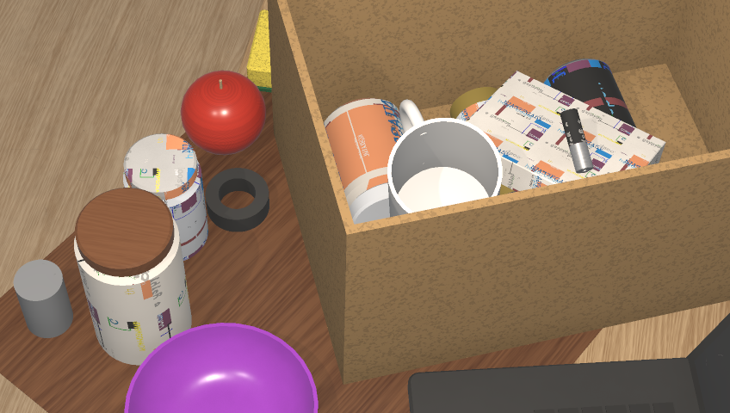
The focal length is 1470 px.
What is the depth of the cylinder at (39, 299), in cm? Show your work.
Actual span ≈ 3.7 cm
Edges: (20, 306), (66, 291)
Span in pixels = √((66 − 20)² + (306 − 291)²) = 48 px
Depth = focal length × actual span ÷ span in pixels = 1470 × 3.7 ÷ 48 = 113.3 cm
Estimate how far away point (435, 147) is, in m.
1.159
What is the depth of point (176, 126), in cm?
227.2
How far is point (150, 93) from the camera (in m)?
2.307
